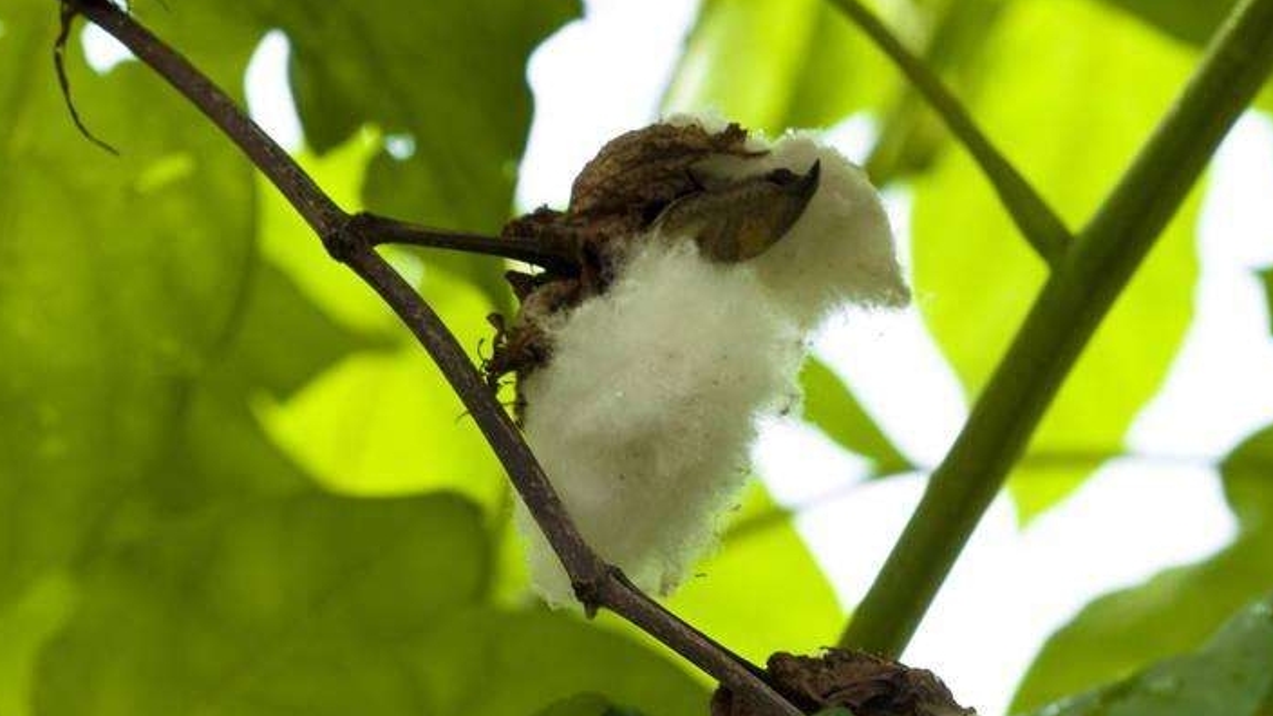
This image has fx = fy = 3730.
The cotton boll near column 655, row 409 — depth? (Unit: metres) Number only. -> 0.44
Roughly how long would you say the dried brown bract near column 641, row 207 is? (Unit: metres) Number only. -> 0.04
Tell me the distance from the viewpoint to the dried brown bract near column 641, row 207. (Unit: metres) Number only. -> 0.44
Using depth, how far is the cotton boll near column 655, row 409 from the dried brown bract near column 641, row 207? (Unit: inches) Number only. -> 1
